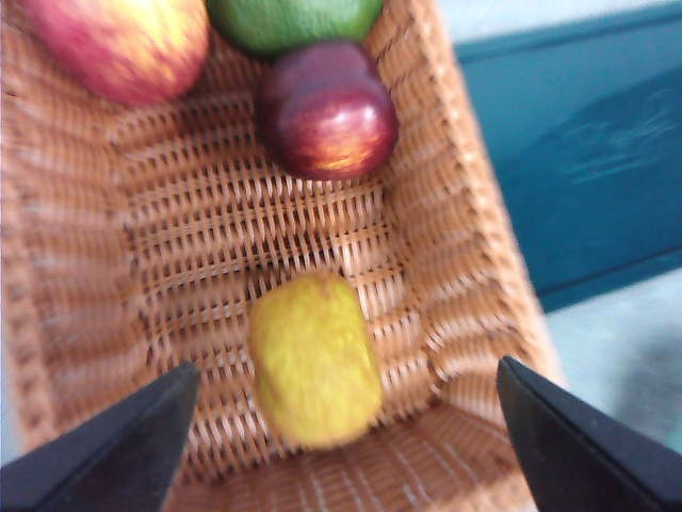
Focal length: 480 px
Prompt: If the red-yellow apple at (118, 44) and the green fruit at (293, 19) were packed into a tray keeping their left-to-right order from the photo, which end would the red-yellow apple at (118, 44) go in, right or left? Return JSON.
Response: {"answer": "left"}

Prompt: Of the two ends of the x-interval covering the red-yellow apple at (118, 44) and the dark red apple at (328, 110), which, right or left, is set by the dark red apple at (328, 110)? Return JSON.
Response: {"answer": "right"}

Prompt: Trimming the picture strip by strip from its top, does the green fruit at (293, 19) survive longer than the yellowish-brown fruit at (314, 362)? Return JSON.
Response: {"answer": "no"}

